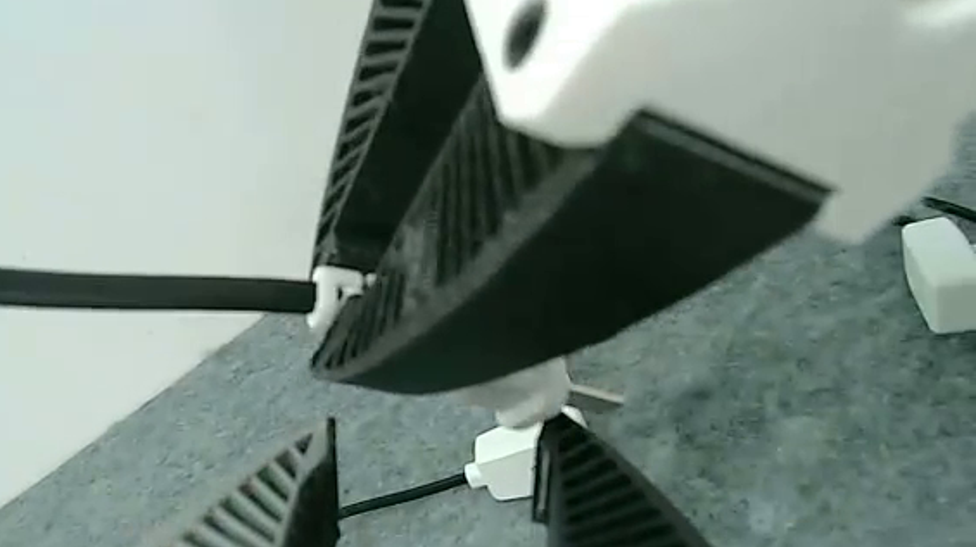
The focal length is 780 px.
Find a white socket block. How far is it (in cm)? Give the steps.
Location: (938, 257)
Edges: (936, 220), (944, 332)
Span in pixels = √((944 - 936)² + (332 - 220)²) = 112 px
Physical span ≈ 5.0 cm
Depth = focal length · physical span / span in pixels = 780 · 5.0 / 112 = 34.8 cm
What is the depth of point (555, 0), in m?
0.061
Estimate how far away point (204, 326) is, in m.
0.541
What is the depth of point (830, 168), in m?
0.062
